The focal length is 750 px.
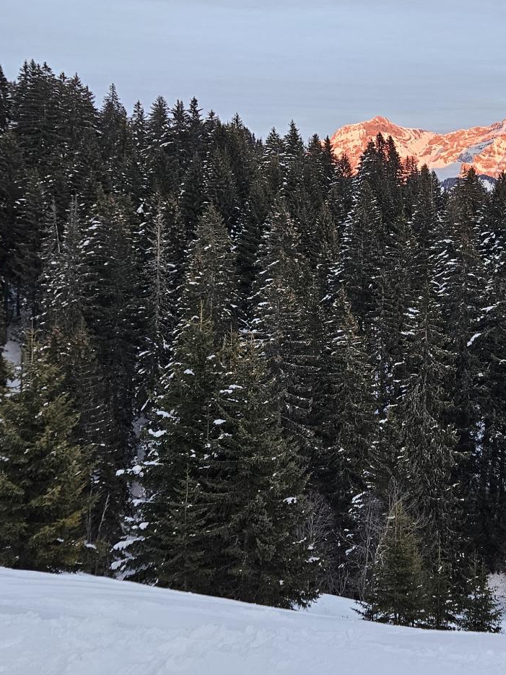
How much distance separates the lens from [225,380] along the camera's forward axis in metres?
24.8

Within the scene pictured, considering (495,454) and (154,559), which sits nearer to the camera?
(154,559)

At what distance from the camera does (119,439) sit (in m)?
46.1

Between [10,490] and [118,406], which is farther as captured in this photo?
[118,406]

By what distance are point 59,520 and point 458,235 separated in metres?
41.4

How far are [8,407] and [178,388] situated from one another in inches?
208

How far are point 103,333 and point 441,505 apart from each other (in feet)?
87.1

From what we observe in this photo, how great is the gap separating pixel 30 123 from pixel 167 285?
110 ft

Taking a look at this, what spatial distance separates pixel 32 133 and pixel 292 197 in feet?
89.8

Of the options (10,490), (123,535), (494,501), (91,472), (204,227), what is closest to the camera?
(10,490)

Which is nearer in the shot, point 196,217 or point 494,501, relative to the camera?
point 494,501

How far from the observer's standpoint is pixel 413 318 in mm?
41992

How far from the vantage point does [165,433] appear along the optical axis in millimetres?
25153

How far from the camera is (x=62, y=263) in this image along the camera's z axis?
52252 millimetres

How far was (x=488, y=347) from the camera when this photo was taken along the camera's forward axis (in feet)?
151

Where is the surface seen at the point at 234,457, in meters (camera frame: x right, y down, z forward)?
(-0.48, 3.50, 23.56)

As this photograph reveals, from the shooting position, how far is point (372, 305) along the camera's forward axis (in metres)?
56.3

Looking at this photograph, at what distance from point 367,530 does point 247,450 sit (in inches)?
518

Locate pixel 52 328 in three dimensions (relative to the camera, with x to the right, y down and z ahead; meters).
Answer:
(-10.27, -0.65, 41.37)

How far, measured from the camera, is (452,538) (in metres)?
38.1

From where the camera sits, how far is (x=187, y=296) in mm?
47101

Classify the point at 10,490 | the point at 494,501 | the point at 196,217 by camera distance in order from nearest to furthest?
1. the point at 10,490
2. the point at 494,501
3. the point at 196,217

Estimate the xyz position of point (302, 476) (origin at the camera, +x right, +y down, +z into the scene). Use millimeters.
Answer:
(2013, 5303, 30404)
